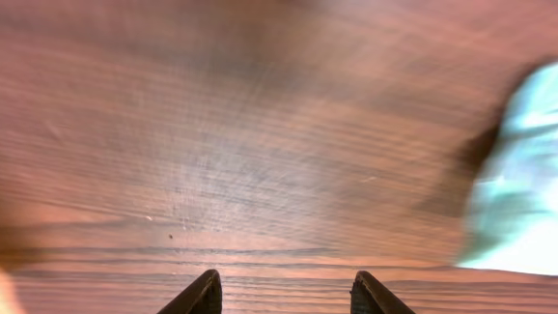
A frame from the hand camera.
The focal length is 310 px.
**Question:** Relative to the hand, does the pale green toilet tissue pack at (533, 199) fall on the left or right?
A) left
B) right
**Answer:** B) right

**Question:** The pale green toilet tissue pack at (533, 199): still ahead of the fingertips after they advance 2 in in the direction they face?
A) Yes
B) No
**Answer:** A) Yes

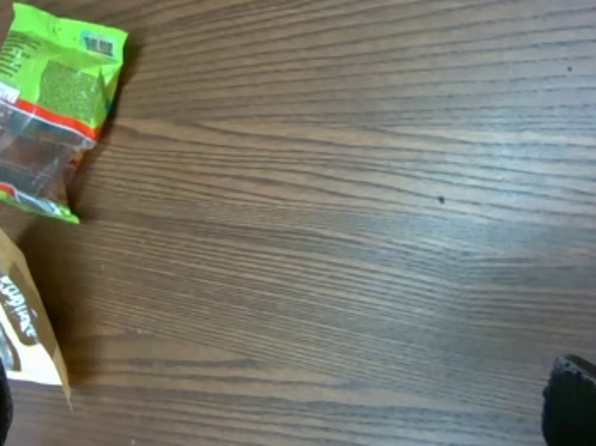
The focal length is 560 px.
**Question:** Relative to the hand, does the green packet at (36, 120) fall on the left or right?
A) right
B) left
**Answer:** B) left

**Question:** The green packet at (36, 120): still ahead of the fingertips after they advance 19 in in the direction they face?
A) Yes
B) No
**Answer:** B) No

